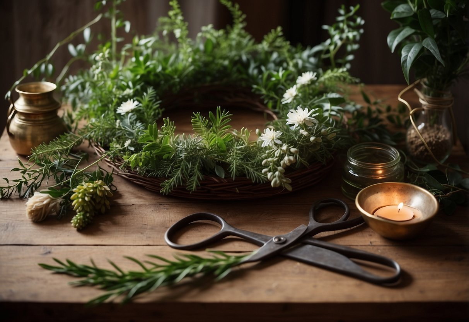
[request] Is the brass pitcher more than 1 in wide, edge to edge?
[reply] Yep
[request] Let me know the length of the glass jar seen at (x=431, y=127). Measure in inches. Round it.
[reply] 3 in
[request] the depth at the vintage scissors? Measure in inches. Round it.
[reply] 25 in
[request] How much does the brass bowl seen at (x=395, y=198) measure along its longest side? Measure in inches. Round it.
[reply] 3 in
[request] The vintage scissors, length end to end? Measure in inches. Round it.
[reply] 8 in
